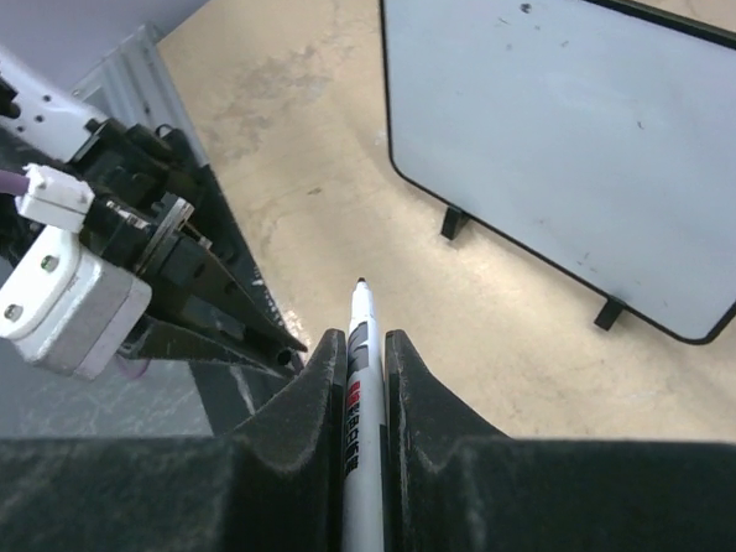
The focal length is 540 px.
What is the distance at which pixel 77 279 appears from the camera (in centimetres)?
18.1

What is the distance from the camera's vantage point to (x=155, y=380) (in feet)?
1.840

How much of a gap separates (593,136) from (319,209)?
0.957 ft

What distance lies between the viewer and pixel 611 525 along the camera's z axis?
3.0cm

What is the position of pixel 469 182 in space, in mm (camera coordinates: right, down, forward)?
(83, -76, 439)

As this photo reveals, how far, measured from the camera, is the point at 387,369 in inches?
5.07

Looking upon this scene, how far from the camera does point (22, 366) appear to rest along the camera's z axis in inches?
25.09

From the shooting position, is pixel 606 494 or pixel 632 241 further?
pixel 632 241

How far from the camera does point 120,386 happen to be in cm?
57.5

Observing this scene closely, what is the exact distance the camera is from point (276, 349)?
316 millimetres

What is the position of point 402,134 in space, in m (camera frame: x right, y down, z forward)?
(0.030, -0.121, 0.460)

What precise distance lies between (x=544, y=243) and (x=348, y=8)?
1.232 feet

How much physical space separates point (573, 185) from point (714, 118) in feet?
0.339

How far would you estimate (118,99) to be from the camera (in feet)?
2.319

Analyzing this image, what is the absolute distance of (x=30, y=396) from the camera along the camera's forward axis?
61.9 cm

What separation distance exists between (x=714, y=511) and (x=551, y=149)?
35.7cm

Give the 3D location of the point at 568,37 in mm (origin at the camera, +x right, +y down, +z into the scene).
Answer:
(112, -133, 298)

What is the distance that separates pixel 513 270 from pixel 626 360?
4.50 inches

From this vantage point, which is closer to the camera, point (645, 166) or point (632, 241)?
point (645, 166)

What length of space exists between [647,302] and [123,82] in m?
0.678

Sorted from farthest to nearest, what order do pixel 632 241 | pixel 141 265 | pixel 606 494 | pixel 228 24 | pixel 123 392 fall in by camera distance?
pixel 228 24
pixel 123 392
pixel 632 241
pixel 141 265
pixel 606 494

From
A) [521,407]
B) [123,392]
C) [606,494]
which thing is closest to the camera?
[606,494]

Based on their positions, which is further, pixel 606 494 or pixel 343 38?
pixel 343 38
